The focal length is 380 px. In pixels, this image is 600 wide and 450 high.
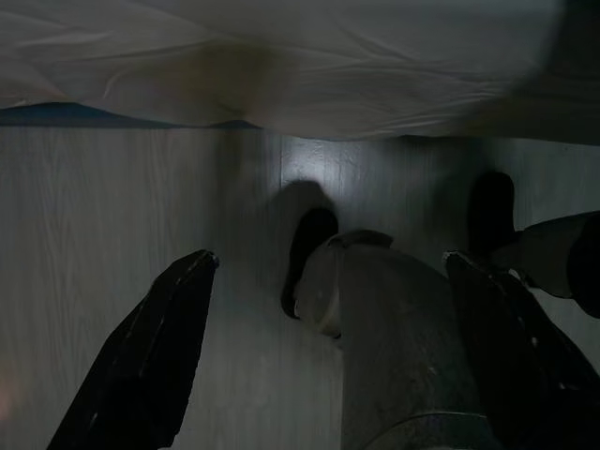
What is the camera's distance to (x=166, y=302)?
0.079 meters

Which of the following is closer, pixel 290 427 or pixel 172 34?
pixel 172 34

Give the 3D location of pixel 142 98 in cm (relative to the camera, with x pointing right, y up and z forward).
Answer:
(-10.7, 8.3, 25.3)

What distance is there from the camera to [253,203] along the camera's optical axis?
608 mm

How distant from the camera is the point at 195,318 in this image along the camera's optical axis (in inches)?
3.57

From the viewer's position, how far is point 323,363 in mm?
661

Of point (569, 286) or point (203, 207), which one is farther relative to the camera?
point (203, 207)

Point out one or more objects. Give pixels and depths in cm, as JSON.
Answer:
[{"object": "floor", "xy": [113, 207], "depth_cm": 59.9}]

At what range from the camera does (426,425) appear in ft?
0.387

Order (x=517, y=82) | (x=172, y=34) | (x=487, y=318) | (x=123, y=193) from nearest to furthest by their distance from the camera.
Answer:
(x=487, y=318) → (x=172, y=34) → (x=517, y=82) → (x=123, y=193)

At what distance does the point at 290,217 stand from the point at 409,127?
13.04 inches

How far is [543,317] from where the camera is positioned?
76 mm

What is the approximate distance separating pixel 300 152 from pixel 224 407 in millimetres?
457

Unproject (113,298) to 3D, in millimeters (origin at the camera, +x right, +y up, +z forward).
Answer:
(-309, -123, 620)

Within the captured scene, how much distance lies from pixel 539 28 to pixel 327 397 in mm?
637

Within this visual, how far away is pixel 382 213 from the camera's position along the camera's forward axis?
0.621 metres

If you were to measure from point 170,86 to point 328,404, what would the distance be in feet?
2.005

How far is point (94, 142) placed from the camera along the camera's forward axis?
0.582m
